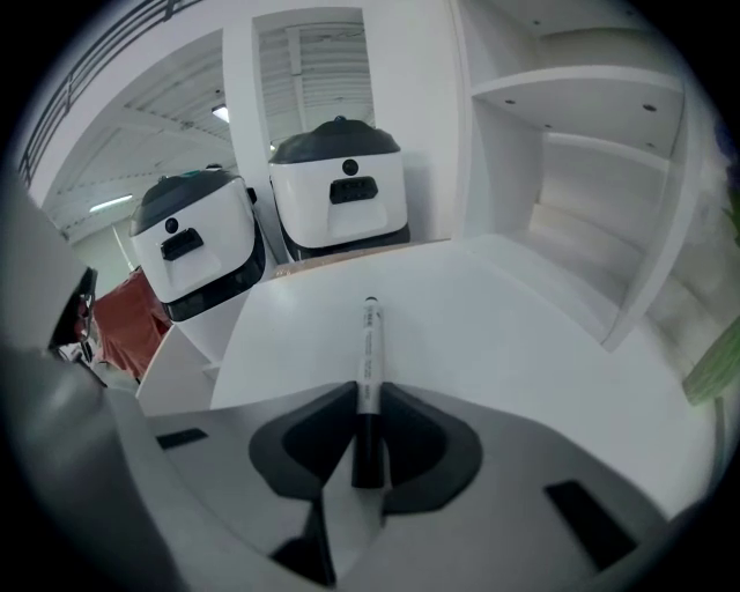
- Could you estimate how far the spot at [256, 236] is from the camera?
- approximately 644 mm
- The spot at [256, 236] from the spot at [498, 224], distance?
- approximately 836 mm
- Would you say the spot at [490, 352] is behind the spot at [498, 224], depth-wise, from the camera's view?
- no
- Does the spot at [342, 245] sit beyond the 1000 mm mark from the camera?
- no
